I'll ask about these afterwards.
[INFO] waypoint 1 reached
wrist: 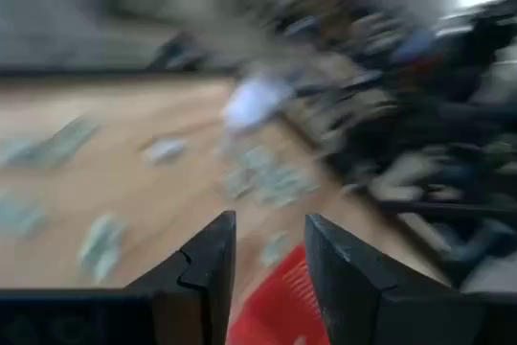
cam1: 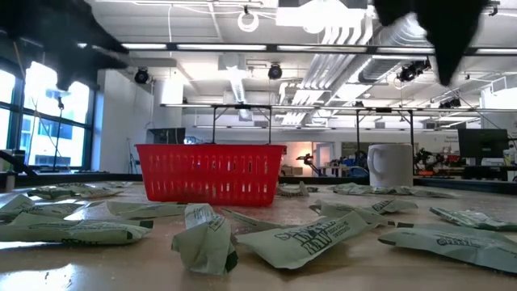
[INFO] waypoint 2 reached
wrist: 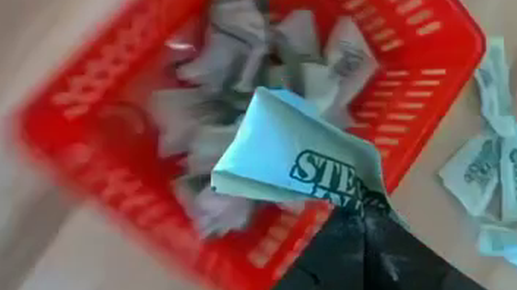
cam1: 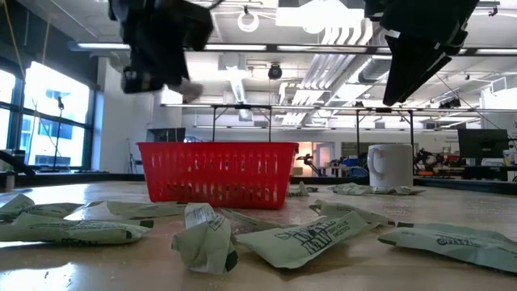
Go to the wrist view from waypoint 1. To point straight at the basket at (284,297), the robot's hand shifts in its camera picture down.
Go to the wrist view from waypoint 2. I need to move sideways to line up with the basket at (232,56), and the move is 2 in left.
